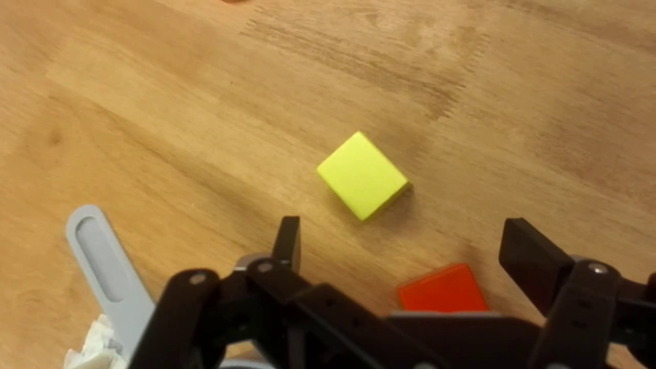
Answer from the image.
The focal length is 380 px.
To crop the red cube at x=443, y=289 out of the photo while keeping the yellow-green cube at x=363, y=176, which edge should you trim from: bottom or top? Bottom.
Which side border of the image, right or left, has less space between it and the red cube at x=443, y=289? Right.
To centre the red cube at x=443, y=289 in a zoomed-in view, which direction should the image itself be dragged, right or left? Left.
